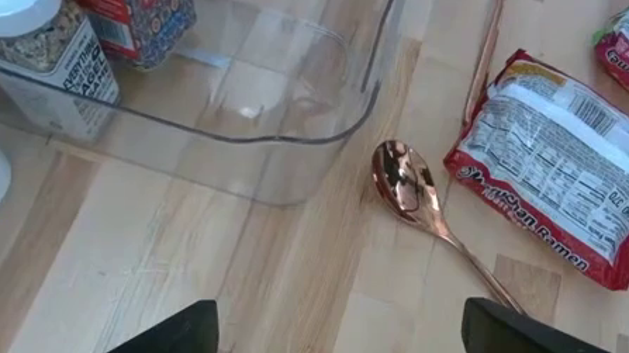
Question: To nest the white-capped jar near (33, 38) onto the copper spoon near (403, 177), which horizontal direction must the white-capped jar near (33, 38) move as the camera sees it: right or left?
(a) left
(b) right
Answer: b

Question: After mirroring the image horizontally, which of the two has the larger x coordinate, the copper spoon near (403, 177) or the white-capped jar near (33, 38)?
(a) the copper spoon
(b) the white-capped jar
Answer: b

